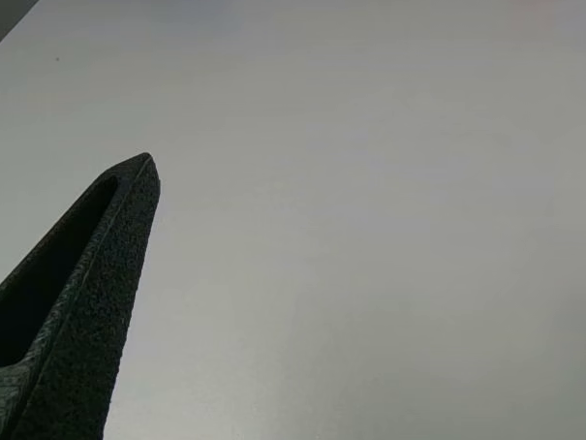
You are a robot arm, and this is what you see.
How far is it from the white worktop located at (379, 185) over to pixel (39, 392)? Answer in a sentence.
In the real scene, the white worktop located at (379, 185) and pixel (39, 392) are separated by 25.1 cm, point to point.
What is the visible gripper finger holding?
Nothing that can be seen
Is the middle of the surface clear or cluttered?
The middle of the surface is clear.
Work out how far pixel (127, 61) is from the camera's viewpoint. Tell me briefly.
The z-distance from the camera to pixel (127, 61) is 43.8 cm.
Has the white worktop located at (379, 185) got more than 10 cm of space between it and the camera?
yes
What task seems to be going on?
Unclear; no task is evident
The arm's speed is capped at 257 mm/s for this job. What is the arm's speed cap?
The arm's speed is capped at 257 mm/s.
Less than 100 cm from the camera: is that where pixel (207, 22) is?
yes
